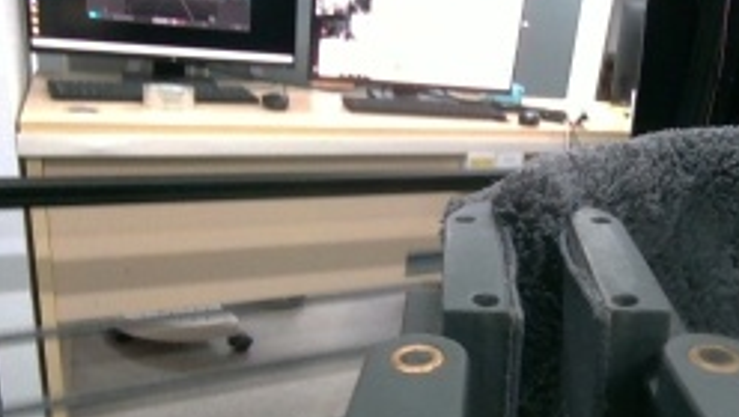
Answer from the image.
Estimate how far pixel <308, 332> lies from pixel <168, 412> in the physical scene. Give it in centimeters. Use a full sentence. In the real scene, pixel <168, 412> and pixel <308, 332> are separated by 51 cm, point to point.
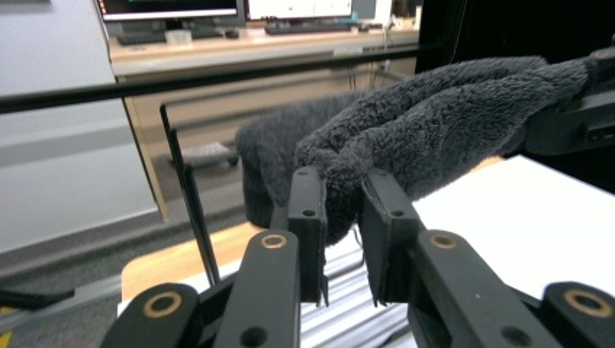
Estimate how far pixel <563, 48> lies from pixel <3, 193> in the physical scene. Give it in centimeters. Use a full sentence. In the real scene, pixel <3, 193> and pixel <563, 48> are separated by 208 cm, point to point.
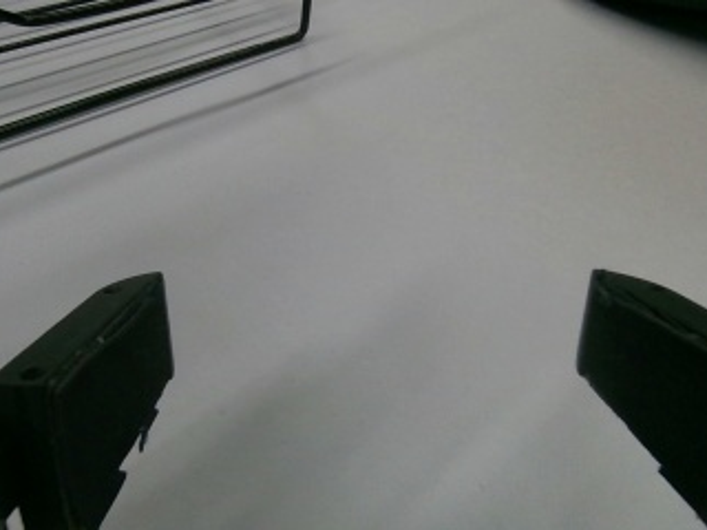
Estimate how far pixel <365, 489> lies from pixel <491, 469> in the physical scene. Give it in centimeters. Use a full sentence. In the real scene, pixel <491, 469> and pixel <365, 489> are separated by 4 cm, point to point.
